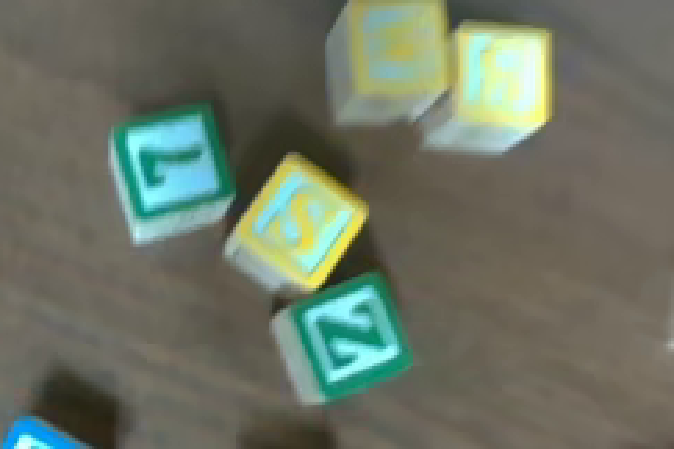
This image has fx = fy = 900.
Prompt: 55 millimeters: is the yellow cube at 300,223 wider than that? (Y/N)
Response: N

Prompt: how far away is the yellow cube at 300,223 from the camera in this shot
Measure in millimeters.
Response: That's 264 millimeters.

